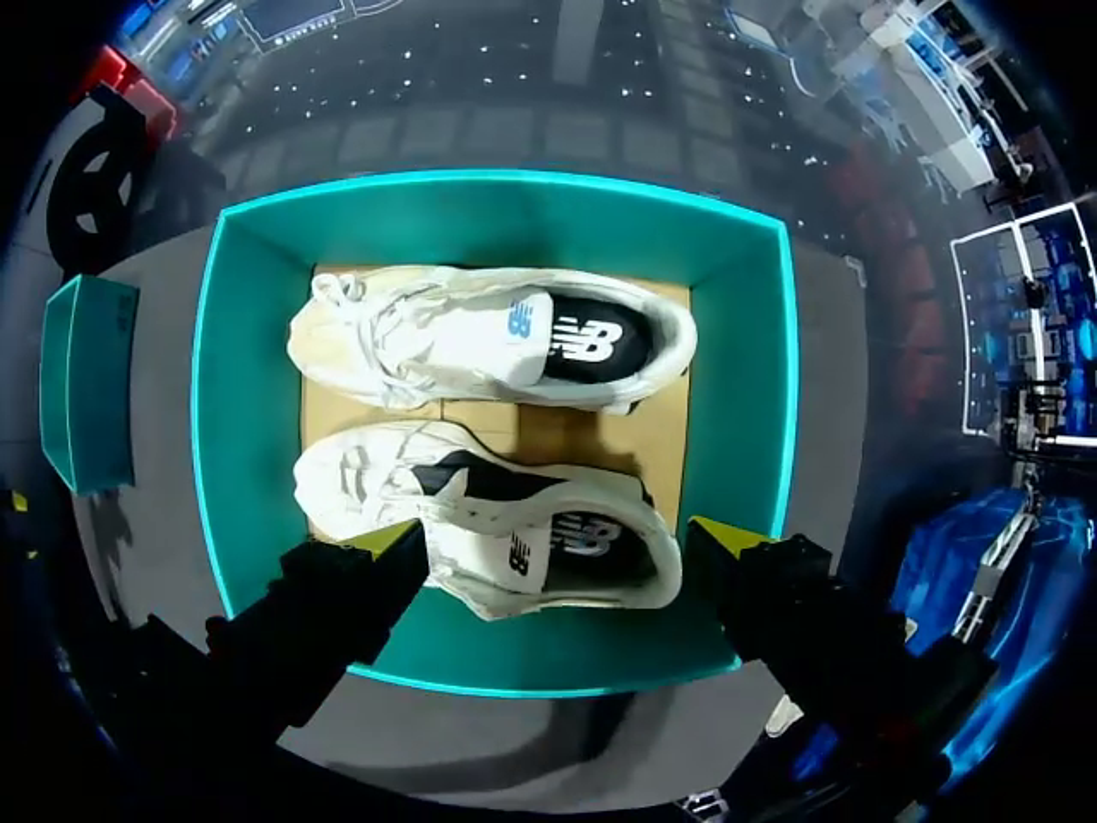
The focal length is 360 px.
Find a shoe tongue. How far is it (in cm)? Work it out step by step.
Pixel: (497, 335)
Edges: (483, 372), (496, 295)
Apparent size = sqrt((496 - 483)^2 + (372 - 295)^2) = 78 px
Actual size ≈ 5.0 cm
Depth = focal length * actual size / apparent size = 360 * 5.0 / 78 = 23.1 cm
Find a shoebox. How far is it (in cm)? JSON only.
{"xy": [641, 444], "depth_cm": 30.5}
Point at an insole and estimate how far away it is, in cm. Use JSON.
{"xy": [600, 343], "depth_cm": 22.8}
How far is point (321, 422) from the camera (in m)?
0.277
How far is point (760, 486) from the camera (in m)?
0.194
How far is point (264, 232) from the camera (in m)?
0.182
